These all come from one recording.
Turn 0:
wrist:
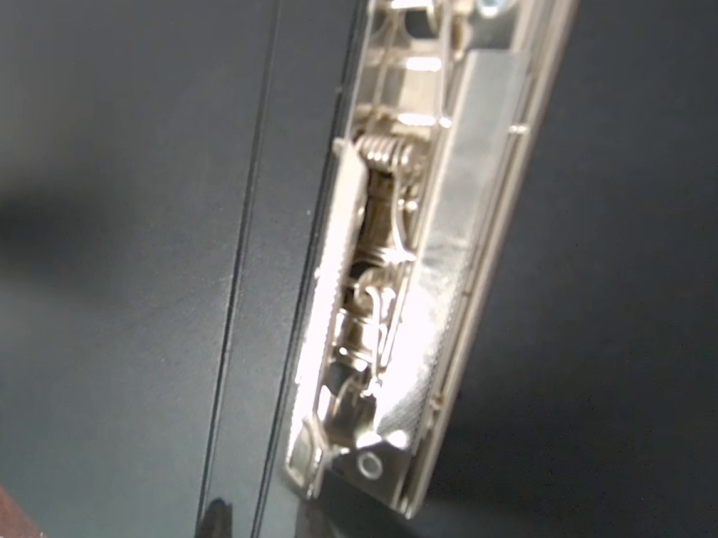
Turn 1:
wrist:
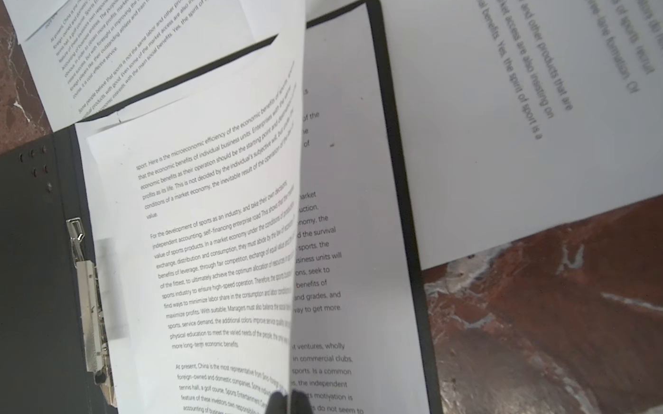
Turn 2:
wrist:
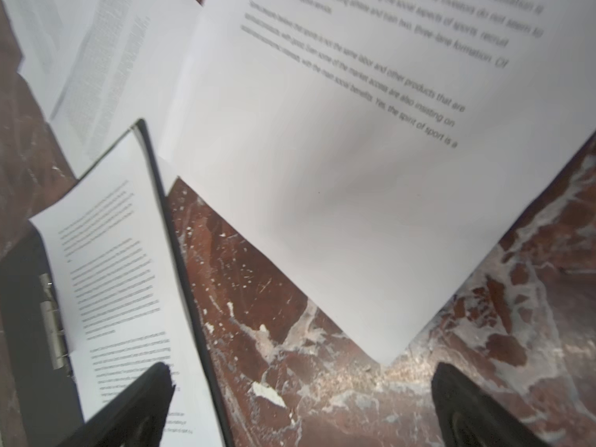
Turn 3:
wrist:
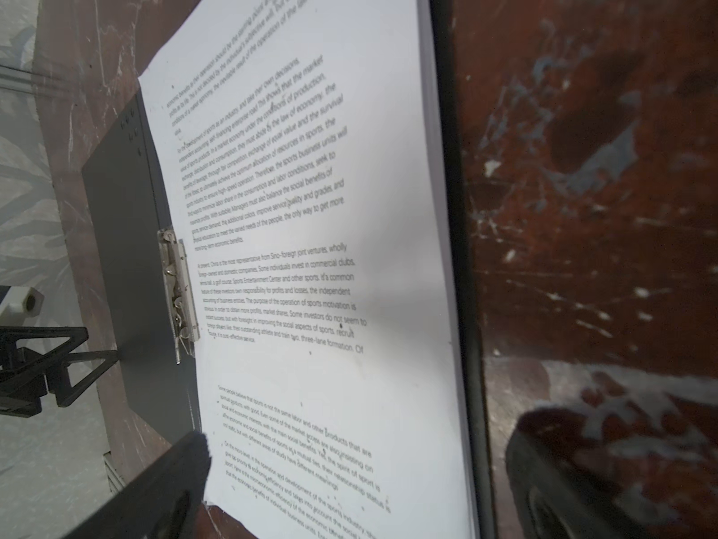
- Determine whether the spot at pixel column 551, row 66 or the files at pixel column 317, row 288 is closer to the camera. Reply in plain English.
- Closer: the spot at pixel column 551, row 66
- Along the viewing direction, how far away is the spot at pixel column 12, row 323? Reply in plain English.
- Its depth is about 0.357 m.
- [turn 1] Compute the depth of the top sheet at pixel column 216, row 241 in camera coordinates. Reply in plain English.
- Approximately 0.188 m.
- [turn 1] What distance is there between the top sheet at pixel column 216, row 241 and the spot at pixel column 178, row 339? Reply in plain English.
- It comes to 0.069 m.
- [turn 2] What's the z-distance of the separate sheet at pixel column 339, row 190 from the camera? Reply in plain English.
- The separate sheet at pixel column 339, row 190 sits about 0.143 m away.
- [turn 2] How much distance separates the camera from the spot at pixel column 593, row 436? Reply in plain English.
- Depth: 0.100 m.
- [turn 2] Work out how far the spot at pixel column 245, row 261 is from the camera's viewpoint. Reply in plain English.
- 0.178 m from the camera.
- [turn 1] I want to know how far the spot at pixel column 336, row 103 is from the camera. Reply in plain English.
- Roughly 0.170 m from the viewpoint.
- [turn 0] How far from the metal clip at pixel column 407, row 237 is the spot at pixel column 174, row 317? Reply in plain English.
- Somewhere around 0.070 m.
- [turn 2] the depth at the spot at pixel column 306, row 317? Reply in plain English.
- Estimated at 0.158 m.
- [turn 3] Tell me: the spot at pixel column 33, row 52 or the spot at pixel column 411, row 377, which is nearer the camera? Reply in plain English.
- The spot at pixel column 411, row 377, I think.
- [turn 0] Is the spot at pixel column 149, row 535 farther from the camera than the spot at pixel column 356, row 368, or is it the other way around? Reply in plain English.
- The spot at pixel column 149, row 535 sits farther back.
